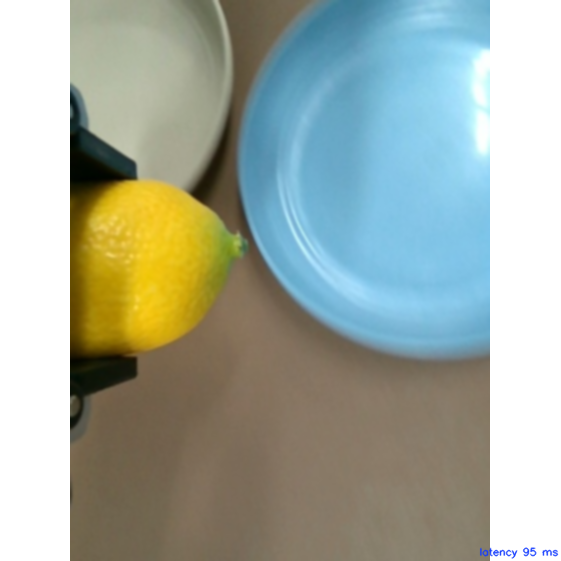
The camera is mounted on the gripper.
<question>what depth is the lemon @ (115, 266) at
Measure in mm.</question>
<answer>131</answer>
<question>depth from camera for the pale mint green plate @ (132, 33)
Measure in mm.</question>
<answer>287</answer>
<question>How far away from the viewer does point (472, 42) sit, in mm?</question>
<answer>237</answer>
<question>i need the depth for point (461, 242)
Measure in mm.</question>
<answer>229</answer>
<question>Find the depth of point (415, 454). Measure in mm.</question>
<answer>236</answer>
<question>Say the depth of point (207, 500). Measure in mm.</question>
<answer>260</answer>
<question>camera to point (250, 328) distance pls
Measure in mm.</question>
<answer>261</answer>
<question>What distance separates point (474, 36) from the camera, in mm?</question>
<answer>236</answer>
